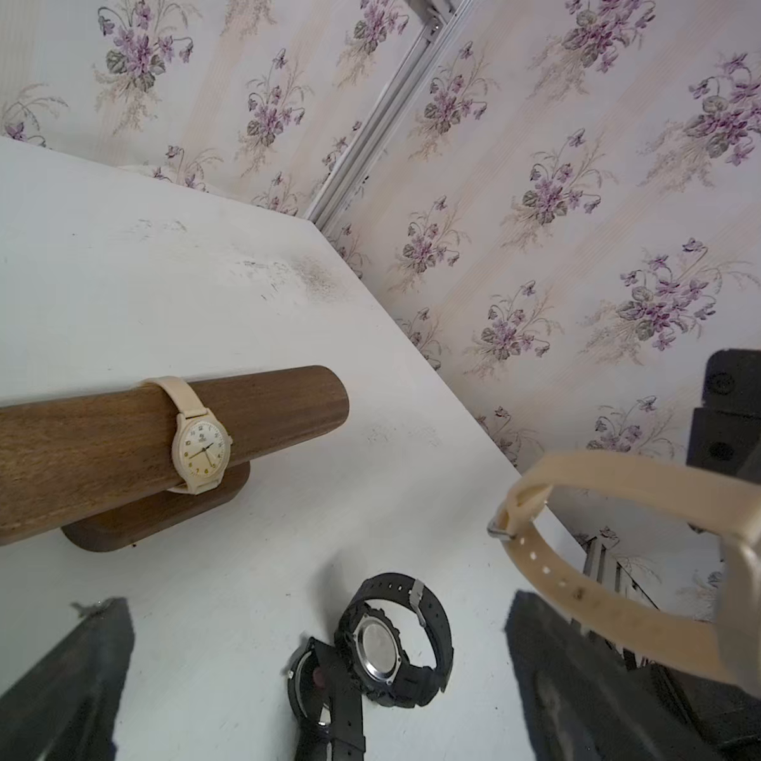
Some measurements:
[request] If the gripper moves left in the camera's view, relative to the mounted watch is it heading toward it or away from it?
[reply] toward it
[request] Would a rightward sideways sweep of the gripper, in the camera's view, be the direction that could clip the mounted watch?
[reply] no
